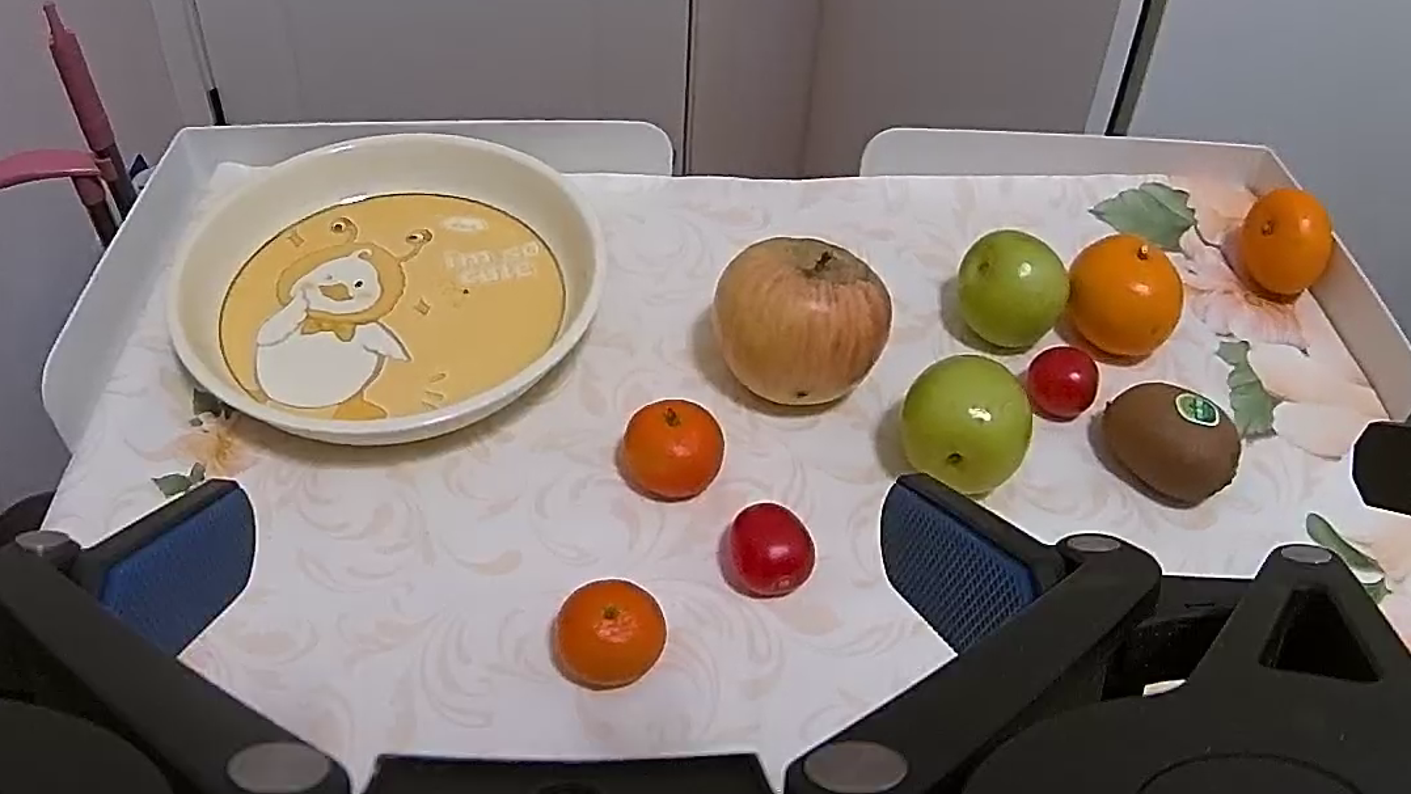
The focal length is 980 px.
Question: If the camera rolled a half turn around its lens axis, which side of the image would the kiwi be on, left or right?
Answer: left

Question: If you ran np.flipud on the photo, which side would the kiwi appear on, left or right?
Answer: right

